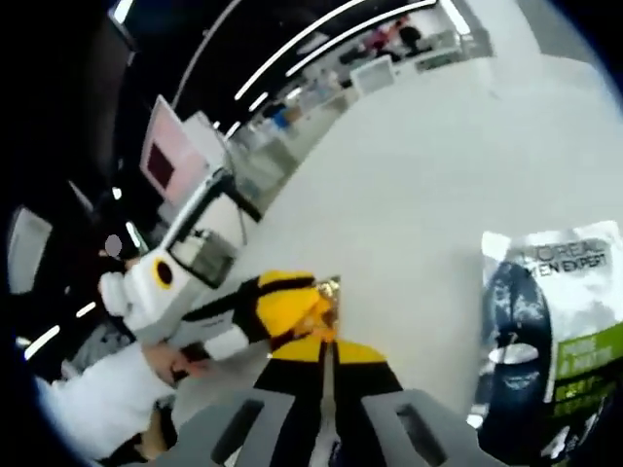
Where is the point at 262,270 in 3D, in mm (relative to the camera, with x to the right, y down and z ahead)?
(-78, 36, 249)

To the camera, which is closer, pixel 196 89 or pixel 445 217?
pixel 445 217

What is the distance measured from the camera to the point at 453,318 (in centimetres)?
8.7

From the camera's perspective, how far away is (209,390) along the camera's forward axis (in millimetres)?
159

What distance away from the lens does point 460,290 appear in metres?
0.093

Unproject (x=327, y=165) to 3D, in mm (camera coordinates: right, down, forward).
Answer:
(6, -138, 353)

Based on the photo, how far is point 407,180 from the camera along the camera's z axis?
0.184 meters

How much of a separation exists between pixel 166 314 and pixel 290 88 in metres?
4.031

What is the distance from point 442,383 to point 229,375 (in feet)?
0.619

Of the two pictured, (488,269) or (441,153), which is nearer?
(488,269)

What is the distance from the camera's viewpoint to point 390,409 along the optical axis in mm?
46

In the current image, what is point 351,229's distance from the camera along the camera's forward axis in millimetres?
190

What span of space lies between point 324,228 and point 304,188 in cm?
15.3

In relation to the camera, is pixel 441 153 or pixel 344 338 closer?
pixel 344 338

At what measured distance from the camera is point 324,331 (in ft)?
0.423

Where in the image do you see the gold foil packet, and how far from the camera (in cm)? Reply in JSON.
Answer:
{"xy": [330, 296], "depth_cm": 14.7}

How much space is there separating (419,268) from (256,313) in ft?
0.378

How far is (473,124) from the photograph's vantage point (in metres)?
0.170
